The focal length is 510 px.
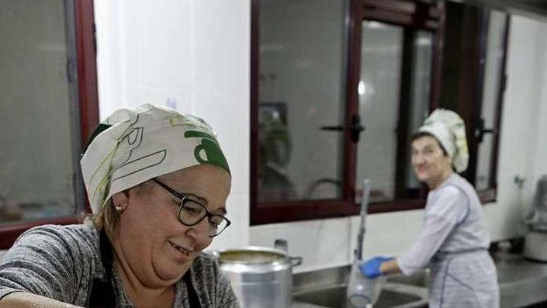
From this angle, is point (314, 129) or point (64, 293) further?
point (314, 129)

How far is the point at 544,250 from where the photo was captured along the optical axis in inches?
110

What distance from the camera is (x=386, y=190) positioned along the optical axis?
2.76m

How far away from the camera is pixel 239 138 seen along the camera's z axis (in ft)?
6.00

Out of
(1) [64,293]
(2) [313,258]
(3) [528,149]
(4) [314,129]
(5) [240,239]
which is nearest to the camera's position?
(1) [64,293]

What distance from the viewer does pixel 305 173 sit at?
2.67 meters

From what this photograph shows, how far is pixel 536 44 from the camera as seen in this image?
312 cm

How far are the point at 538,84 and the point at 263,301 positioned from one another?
8.06 feet

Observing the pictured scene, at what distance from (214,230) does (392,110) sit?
210cm

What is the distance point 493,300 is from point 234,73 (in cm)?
137

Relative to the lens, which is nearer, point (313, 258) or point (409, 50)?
point (313, 258)

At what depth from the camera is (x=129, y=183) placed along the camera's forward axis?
32.0 inches

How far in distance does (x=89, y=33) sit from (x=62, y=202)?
0.72 meters

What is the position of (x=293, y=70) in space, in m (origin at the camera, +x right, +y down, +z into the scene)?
(0.12, -0.49, 2.99)

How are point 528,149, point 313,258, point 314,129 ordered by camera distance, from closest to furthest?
point 313,258 → point 314,129 → point 528,149

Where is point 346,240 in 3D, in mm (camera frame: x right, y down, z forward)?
(342, 404, 2378)

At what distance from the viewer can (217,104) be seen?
1768mm

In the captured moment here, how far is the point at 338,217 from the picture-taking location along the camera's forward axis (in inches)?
92.3

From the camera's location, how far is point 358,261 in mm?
2056

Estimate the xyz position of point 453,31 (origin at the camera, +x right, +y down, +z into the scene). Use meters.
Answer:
(1.01, -0.69, 2.84)

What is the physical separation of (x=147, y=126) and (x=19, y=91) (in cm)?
161

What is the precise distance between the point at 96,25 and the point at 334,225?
1.33 m

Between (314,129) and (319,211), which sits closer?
(319,211)
